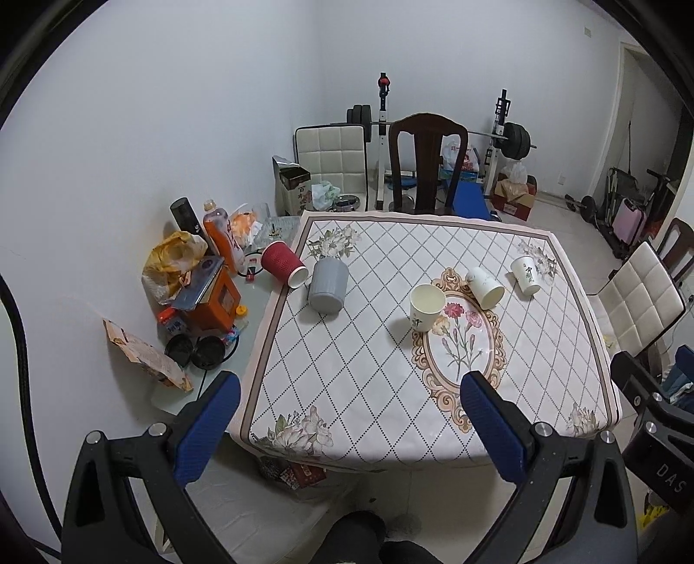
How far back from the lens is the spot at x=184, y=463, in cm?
The camera is 6.1 cm from the spot at x=184, y=463.
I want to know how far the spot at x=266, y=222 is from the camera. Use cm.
It's 76.4 cm away.
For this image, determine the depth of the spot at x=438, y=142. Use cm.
110.1 cm from the camera.
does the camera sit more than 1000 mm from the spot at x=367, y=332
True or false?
False
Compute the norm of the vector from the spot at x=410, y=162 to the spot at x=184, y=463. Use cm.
That's roughly 252.0 cm.
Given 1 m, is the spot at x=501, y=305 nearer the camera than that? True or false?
True
